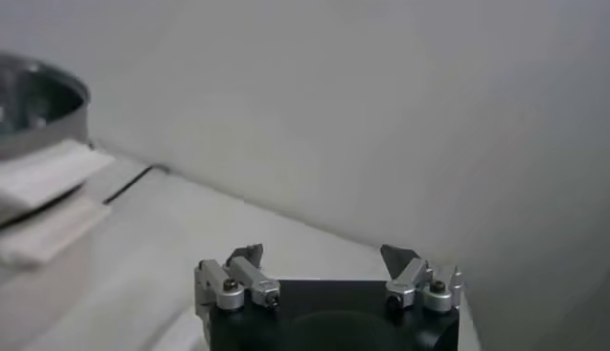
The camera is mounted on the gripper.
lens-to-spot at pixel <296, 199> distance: 59 cm.
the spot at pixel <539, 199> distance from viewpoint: 45 cm.
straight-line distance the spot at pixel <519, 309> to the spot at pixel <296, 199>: 43 cm.
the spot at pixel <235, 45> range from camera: 51 cm.
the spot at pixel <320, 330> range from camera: 13 cm.
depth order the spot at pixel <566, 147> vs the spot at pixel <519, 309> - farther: The spot at pixel <519, 309>.
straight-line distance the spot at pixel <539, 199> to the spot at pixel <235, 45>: 53 cm.
